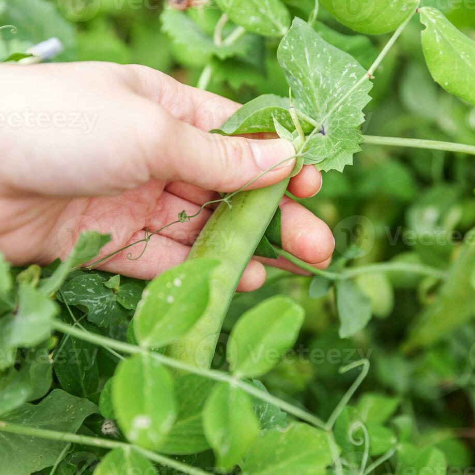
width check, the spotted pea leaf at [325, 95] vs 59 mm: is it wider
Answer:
no
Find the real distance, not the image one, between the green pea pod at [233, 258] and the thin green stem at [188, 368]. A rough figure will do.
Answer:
76 mm
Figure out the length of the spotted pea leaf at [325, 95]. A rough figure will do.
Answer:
66 mm
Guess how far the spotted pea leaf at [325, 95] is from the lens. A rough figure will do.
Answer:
371 mm
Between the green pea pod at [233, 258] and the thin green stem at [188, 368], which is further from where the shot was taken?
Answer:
the green pea pod
